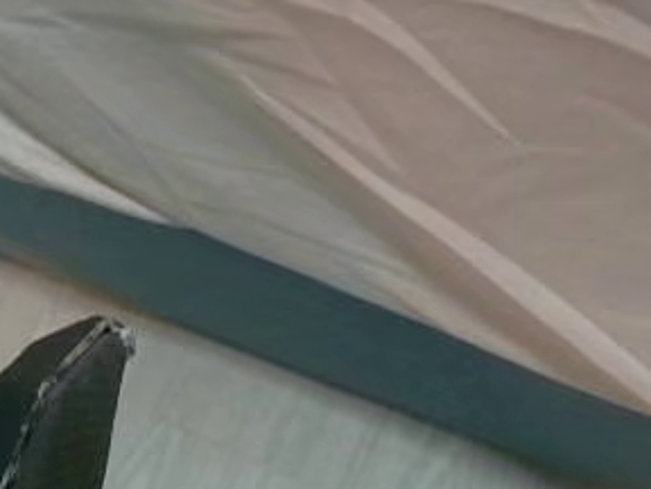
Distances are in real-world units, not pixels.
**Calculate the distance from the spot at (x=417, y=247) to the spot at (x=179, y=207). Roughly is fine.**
Best guess: 11 centimetres.

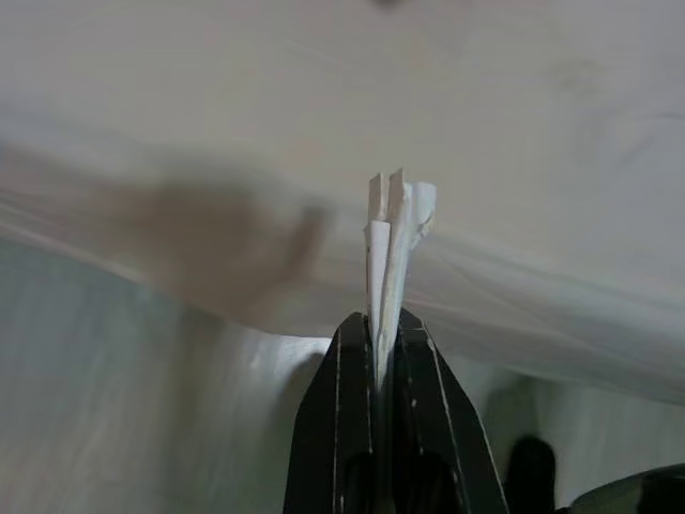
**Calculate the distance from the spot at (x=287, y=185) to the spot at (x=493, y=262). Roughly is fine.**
Best guess: 10 centimetres.

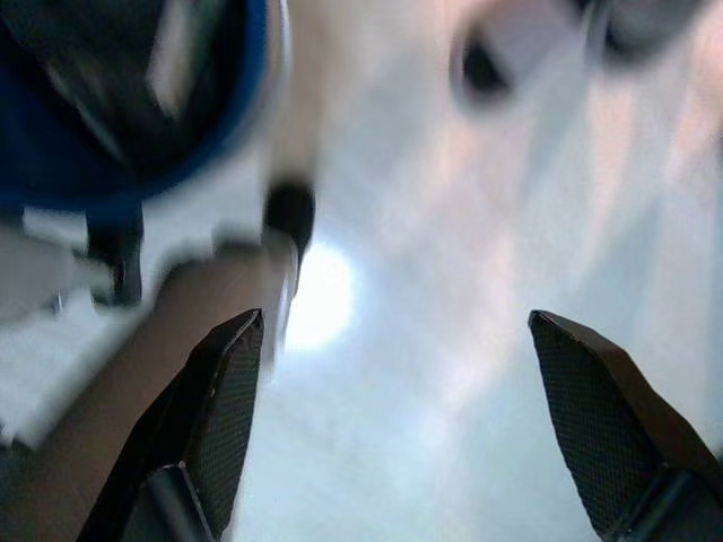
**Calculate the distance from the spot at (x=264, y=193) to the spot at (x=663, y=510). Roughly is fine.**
Best guess: 56 centimetres.

